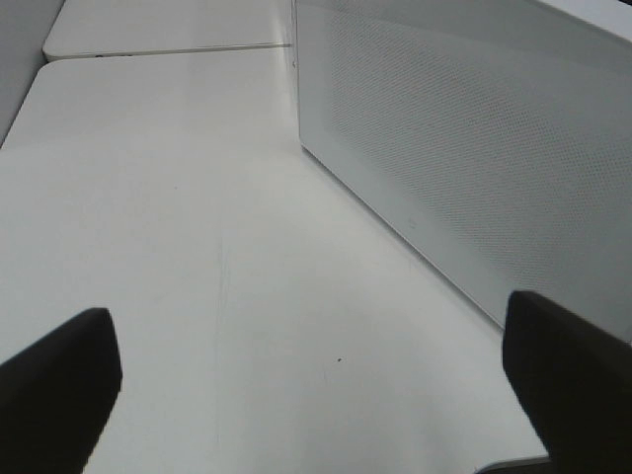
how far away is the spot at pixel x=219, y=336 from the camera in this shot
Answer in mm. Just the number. 400
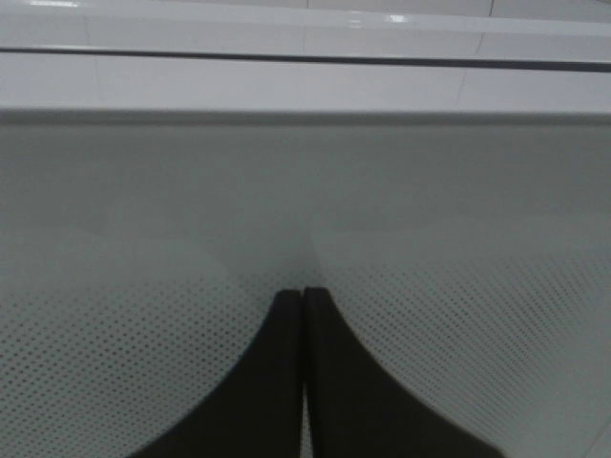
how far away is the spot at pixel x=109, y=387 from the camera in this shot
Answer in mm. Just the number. 132
